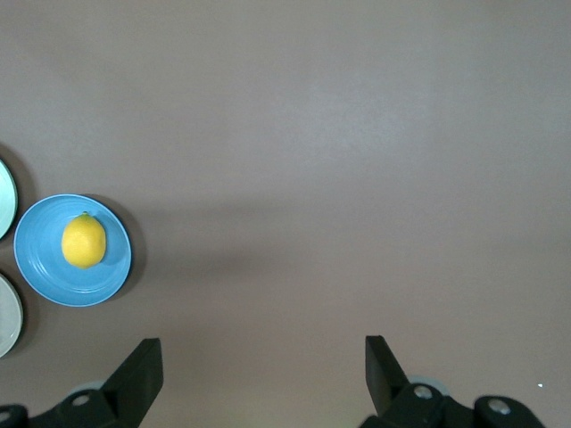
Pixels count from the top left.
distance camera to the surface at (x=391, y=180) ... 58 centimeters
distance camera to the surface at (x=405, y=368) ... 64 centimeters
distance camera to the surface at (x=499, y=354) ... 63 centimeters
distance camera to the surface at (x=302, y=348) ... 63 centimeters
distance camera to the surface at (x=545, y=389) ... 64 centimeters
distance camera to the surface at (x=464, y=342) ... 63 centimeters
